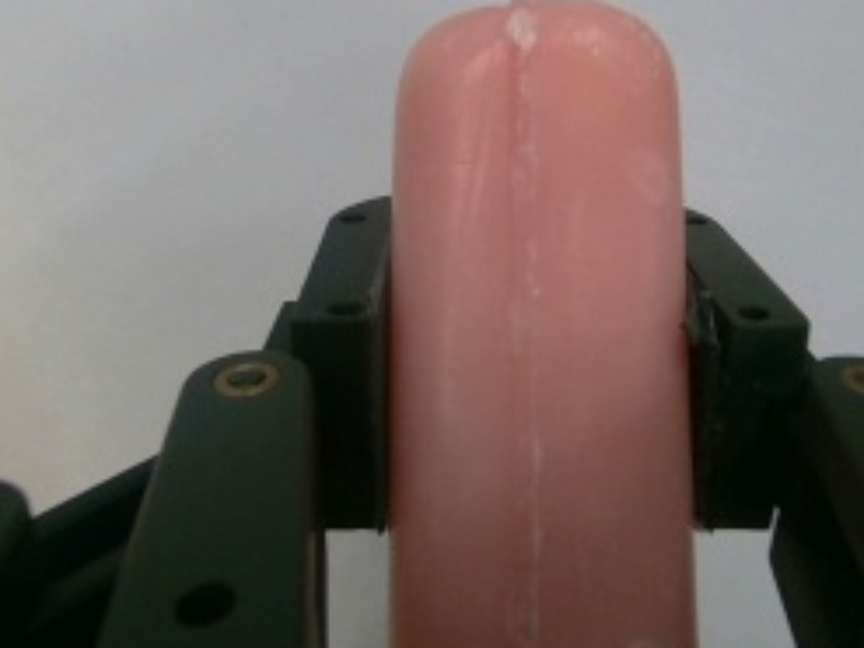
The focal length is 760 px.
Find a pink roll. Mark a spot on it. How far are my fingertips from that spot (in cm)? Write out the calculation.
Where the fingertips would meet: pixel (536, 294), depth ≈ 11.2 cm
Pink roll: pixel (543, 579), depth ≈ 7.3 cm
Ahead = object depth − fingertip depth = 7.3 − 11.2 = -3.9 cm
Right of the fingertips ≈ -0.3 cm
Down from the fingertips ≈ 2.7 cm
Distance = √(ahead² + right² + down²) = √((-3.9)² + (-0.3)² + 2.7²) = 4.8 cm
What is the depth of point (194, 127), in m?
0.193
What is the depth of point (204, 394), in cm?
7.4
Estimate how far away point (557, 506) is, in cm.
7.4
